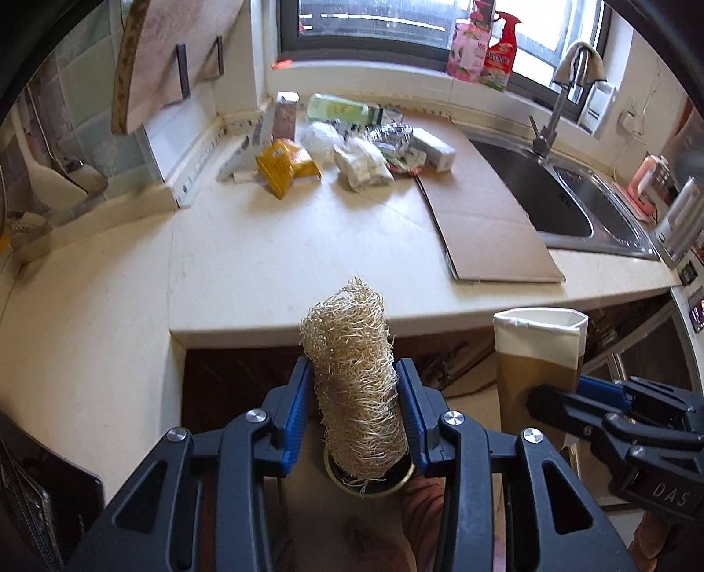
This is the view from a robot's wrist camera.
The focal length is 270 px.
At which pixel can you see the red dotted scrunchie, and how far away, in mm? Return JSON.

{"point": null, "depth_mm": null}

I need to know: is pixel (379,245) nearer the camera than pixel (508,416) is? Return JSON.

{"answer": false}

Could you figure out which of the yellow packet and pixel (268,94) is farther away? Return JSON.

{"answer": "pixel (268,94)"}

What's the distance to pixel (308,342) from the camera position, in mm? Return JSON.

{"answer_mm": 111}

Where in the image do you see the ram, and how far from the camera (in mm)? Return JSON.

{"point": null, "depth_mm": null}

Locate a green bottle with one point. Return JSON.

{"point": [339, 110]}

